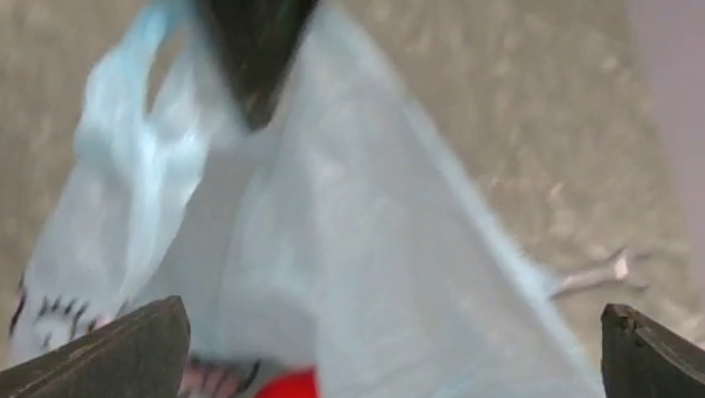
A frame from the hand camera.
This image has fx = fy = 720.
Q: Is the surface at column 247, row 29 nearer to the point the photo was taken from than the surface at column 135, row 334? Yes or no?
A: No.
Q: Which is nearer to us in this shot, the surface at column 7, row 302 or the surface at column 413, row 397?
A: That would be the surface at column 413, row 397.
Q: How far does the surface at column 274, row 196 sit from the surface at column 100, row 4?
A: They're about 11.6 inches apart.
Q: Checking: how far is the surface at column 539, row 237 from my camera right now?
A: Close to 25.1 inches.
Q: please estimate depth for the surface at column 100, row 4
A: The surface at column 100, row 4 sits about 22.5 inches away.
Q: How far apart, point to point, are the surface at column 539, row 237 and the surface at column 7, row 302?
A: Around 16.6 inches, point to point.
Q: So how far away from us is the surface at column 274, row 196 in this picture?
A: Estimated at 14.5 inches.
Q: The surface at column 413, row 397 and the surface at column 135, row 334: distance?
A: That's roughly 9.4 inches.
